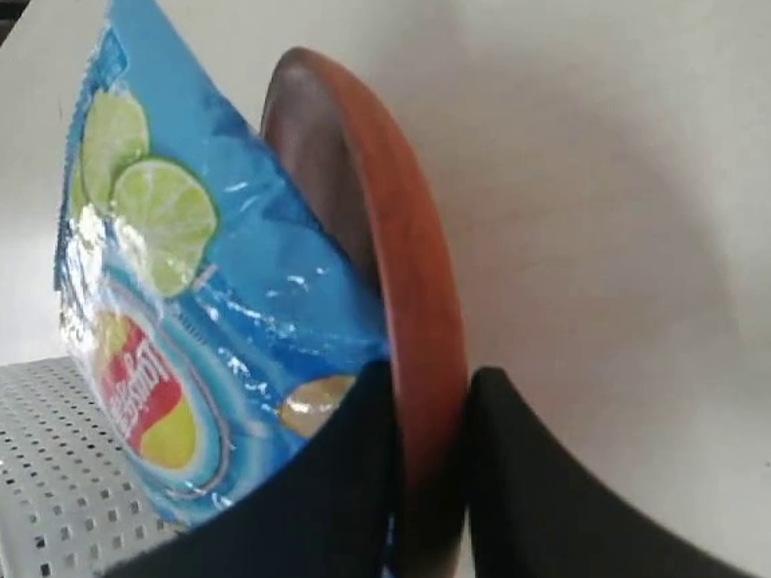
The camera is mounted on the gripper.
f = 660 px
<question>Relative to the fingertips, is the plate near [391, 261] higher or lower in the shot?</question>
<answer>higher</answer>
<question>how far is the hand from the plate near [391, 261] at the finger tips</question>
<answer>3.8 cm</answer>
